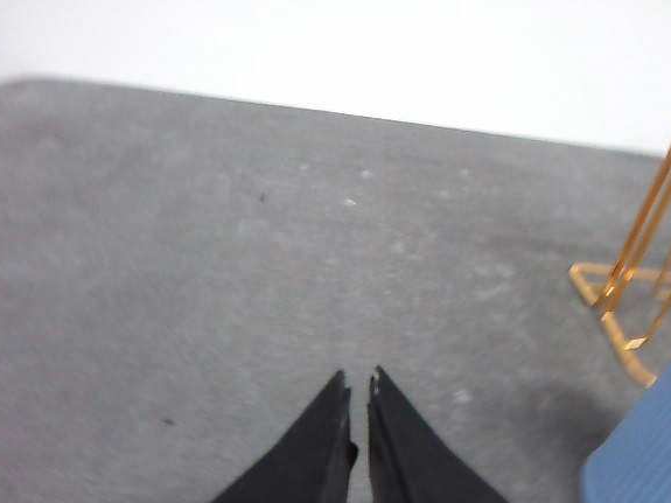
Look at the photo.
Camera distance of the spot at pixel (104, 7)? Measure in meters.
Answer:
Around 0.669 m.
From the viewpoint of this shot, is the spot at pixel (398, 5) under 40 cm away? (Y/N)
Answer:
N.
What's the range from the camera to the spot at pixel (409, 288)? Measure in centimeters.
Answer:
36.8 cm, roughly.
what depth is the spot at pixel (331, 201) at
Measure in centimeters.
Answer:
It's roughly 47.3 cm from the lens.
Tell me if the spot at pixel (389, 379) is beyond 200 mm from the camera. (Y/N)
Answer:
N.
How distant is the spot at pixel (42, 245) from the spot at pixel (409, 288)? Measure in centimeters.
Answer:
Roughly 25.0 cm in a straight line.
